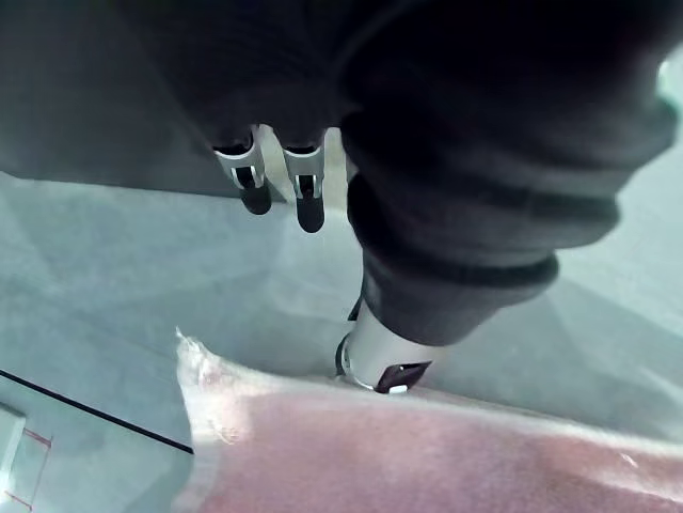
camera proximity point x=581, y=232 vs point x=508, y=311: point x=581, y=232
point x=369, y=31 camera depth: 4.8 cm
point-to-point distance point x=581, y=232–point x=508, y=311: 18.2 cm
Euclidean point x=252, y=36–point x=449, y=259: 5.7 cm
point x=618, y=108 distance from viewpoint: 4.4 cm
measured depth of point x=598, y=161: 5.0 cm
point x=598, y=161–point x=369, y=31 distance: 4.0 cm
